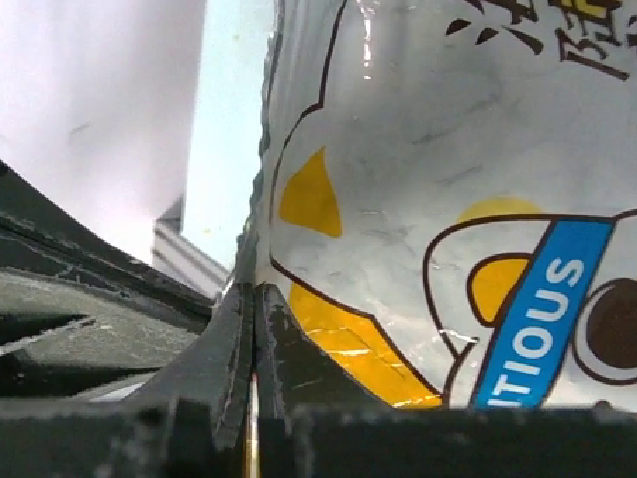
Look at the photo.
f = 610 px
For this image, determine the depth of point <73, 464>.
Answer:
31 mm
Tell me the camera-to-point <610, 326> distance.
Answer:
158 mm
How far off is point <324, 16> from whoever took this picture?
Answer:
138 mm
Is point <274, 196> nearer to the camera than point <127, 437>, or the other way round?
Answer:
Point <127, 437>
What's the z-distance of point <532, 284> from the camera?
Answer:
155 mm
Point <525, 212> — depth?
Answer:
151 mm
